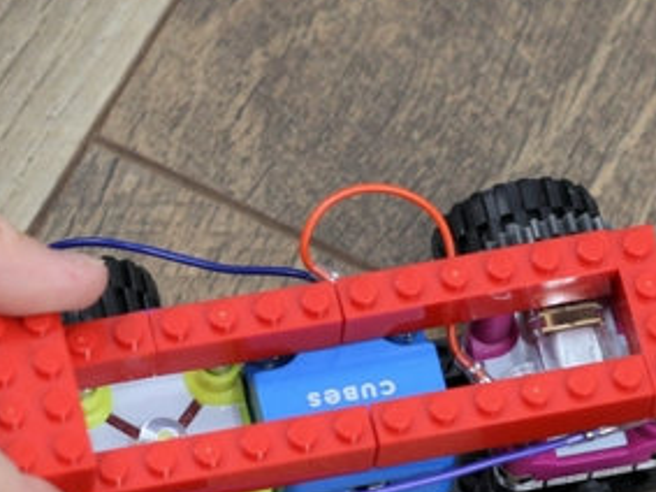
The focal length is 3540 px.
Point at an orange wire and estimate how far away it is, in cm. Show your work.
Location: (406, 198)
Opposite edges: (330, 193), (485, 372)
Apparent size = √((485 - 330)² + (372 - 193)²) = 237 px
Real size ≈ 3.8 cm
Depth = focal length × real size / apparent size = 3540 × 3.8 / 237 = 56.8 cm
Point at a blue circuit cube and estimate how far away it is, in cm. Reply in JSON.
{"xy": [344, 393], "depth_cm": 56.7}
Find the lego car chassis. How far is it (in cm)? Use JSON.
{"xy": [360, 437], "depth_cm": 55.3}
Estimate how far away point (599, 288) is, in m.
0.567
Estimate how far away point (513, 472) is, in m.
0.572
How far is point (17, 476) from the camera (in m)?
0.535
